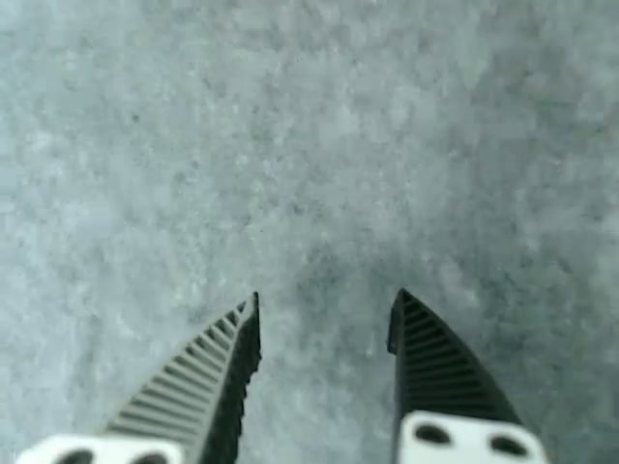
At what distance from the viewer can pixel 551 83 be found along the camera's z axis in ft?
0.519

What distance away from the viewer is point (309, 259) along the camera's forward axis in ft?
0.532

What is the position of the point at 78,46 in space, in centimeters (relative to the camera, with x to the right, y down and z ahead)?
(-9.6, -7.8, 18.3)

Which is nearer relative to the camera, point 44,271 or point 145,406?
point 145,406

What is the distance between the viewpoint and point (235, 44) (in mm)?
175

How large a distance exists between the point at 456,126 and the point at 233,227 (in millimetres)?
91

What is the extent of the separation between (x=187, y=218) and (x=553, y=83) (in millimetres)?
144

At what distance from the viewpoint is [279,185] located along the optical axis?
167mm

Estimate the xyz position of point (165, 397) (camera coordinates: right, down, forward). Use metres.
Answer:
(-0.028, 0.032, 0.086)

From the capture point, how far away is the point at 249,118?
17.1 cm

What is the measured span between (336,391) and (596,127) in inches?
5.17

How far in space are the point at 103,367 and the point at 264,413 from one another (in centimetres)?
6.4

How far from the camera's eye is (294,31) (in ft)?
0.566

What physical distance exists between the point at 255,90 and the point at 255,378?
0.110 m

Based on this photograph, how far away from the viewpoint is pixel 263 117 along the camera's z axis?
0.170 metres

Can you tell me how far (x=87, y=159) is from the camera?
6.99 inches

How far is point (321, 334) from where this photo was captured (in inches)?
6.25

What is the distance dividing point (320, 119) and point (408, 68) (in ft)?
0.125

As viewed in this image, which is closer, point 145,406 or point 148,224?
point 145,406

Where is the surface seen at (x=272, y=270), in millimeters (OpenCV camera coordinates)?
(-13, 14, 164)
